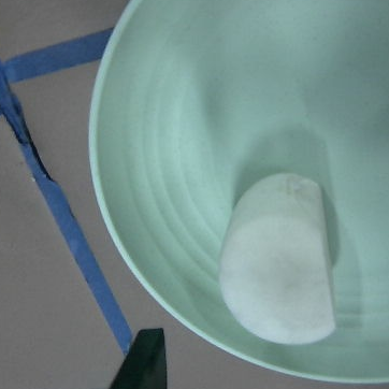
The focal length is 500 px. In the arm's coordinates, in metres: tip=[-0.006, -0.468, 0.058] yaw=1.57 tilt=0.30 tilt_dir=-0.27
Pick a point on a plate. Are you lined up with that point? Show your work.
Plate: pixel (238, 35)
Going straight down, the gripper lands at: (301, 297)
Gap right in the picture ~ -0.023 m
Gap up in the picture ~ 0.089 m
Picture right, in the arm's axes = (cos(yaw), sin(yaw)) = (cos(1.57), sin(1.57)) = (0.001, 1.000)
Picture up, in the arm's axes = (-sin(yaw), cos(yaw)) = (-1.000, 0.001)
Move = gap right * picture right + gap up * picture up = -0.023 * (0.001, 1.000) + 0.089 * (-1.000, 0.001) = (-0.089, -0.023) m
Goal = tip + move = (-0.006, -0.468) + (-0.089, -0.023) = (-0.095, -0.491) m
Length of the move = sqrt((-0.089)**2 + (-0.023)**2) = 0.092 m
Lined up (within 0.02 m)? 0.092 >= 0.02, so no
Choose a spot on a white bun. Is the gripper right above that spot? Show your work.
White bun: pixel (278, 259)
Going straight down, the gripper lands at: (301, 297)
Gap right in the picture ~ -0.008 m
Gap up in the picture ~ 0.015 m
Picture right, in the arm's axes = (cos(yaw), sin(yaw)) = (cos(1.57), sin(1.57)) = (0.001, 1.000)
Picture up, in the arm's axes = (-sin(yaw), cos(yaw)) = (-1.000, 0.001)
Move = gap right * picture right + gap up * picture up = -0.008 * (0.001, 1.000) + 0.015 * (-1.000, 0.001) = (-0.015, -0.008) m
Goal = tip + move = (-0.006, -0.468) + (-0.015, -0.008) = (-0.021, -0.476) m
Length of the move = sqrt((-0.015)**2 + (-0.008)**2) = 0.017 m
Lined up (within 0.02 m)? 0.017 < 0.02, so yes
